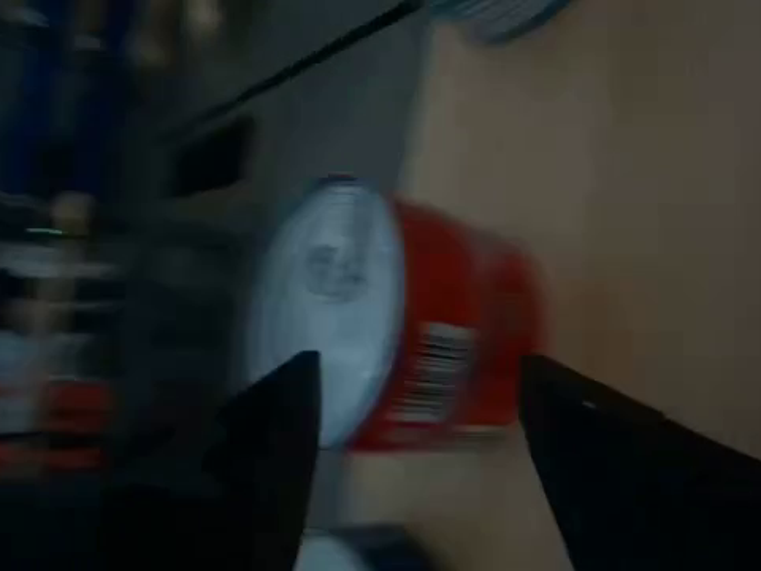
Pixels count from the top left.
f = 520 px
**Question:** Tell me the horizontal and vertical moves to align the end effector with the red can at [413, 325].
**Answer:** 0.3 cm to the left, 0.5 cm up

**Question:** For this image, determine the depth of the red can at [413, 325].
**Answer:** about 12.4 cm

